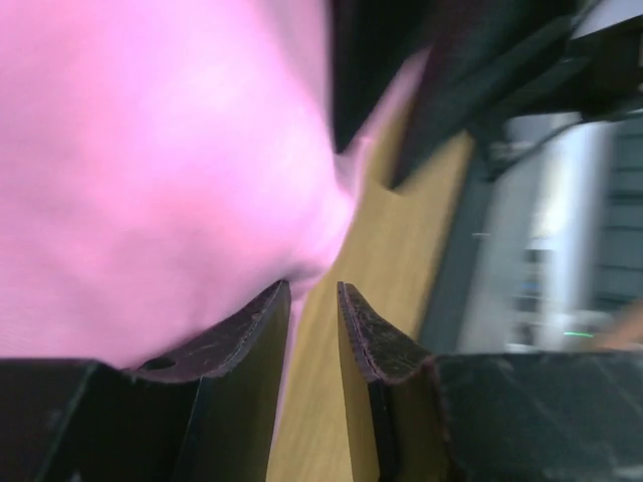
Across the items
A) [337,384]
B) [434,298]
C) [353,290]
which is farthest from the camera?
[434,298]

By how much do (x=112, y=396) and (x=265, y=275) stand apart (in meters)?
0.108

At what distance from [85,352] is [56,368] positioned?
0.078 metres

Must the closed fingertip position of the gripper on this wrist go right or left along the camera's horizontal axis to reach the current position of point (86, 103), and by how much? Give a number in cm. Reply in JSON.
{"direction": "left", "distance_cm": 4.9}

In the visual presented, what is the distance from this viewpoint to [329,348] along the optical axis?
0.204 meters

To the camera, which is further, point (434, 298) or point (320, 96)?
point (434, 298)

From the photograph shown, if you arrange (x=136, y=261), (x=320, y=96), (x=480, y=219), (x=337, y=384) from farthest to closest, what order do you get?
(x=480, y=219) → (x=337, y=384) → (x=320, y=96) → (x=136, y=261)

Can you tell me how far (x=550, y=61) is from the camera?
0.463ft

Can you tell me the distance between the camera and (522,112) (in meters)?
0.435

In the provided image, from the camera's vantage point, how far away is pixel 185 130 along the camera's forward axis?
109mm

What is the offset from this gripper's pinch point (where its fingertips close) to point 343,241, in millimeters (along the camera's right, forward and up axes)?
(15, 38, 19)

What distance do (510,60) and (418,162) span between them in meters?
0.048

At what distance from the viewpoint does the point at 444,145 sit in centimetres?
15.0

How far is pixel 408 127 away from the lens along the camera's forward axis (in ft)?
0.469

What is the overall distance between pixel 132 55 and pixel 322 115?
0.077 m

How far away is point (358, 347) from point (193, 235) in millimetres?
63

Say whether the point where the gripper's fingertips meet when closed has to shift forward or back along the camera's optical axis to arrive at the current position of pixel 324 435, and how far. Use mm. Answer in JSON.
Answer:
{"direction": "forward", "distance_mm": 61}

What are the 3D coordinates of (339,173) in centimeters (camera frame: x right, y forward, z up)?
(0.7, 17.6, 3.3)

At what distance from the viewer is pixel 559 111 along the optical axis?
1.348 ft

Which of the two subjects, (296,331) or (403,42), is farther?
(296,331)

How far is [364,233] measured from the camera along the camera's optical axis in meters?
0.221

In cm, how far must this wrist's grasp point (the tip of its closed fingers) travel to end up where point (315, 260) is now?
2.3

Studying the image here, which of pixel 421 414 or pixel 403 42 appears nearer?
pixel 421 414

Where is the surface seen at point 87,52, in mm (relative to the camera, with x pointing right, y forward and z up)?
(-53, 87, 44)

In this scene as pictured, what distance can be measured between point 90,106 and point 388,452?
0.312 feet

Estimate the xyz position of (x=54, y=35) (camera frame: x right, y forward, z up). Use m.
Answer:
(-0.057, 0.082, 0.045)

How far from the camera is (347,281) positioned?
211 millimetres
